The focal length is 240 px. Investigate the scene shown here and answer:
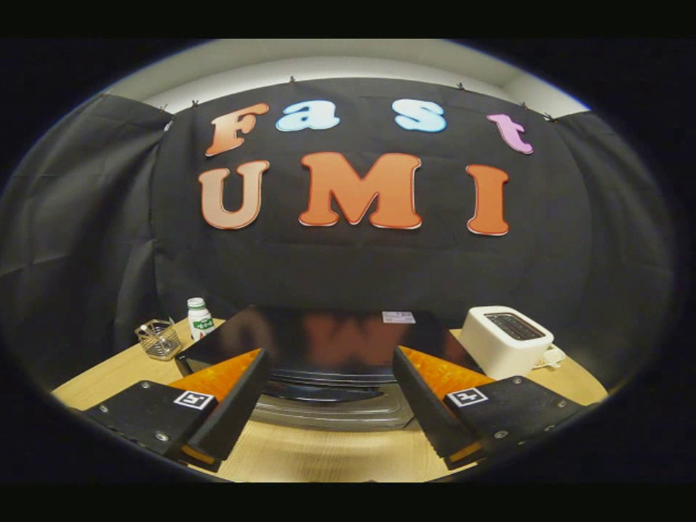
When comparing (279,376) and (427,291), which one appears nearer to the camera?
(279,376)

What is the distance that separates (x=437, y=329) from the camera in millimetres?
349

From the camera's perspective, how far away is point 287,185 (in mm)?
684

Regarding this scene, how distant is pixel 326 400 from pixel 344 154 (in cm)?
69.8

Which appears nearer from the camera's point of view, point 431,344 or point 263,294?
point 431,344

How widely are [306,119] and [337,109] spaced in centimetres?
11.0

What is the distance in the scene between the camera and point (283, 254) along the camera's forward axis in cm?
73.1

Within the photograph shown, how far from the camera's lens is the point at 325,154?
25.69 inches

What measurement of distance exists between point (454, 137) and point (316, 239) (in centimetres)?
59.1

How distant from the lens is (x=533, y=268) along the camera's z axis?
0.66 m

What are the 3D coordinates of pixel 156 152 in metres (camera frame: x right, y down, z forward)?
(-0.835, -0.577, 0.684)

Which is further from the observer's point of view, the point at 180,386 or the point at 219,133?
the point at 219,133

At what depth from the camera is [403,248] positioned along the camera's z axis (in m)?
0.69

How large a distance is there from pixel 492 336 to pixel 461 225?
420 mm

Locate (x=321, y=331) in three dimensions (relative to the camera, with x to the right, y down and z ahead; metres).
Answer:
(-0.037, 0.117, 0.328)

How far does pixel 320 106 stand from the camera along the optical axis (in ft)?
2.04

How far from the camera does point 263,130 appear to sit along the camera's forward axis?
25.61 inches
